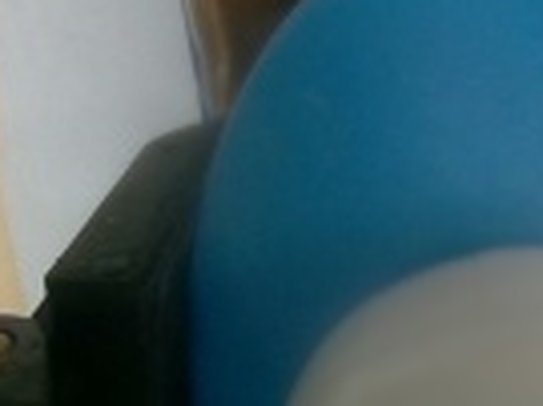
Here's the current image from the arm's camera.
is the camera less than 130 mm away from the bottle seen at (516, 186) Yes
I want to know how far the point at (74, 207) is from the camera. The point at (74, 207) sits about 383 mm away.
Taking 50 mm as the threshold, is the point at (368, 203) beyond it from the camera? Yes
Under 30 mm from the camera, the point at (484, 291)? No
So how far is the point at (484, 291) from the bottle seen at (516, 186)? About 11 mm.
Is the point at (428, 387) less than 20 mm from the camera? No
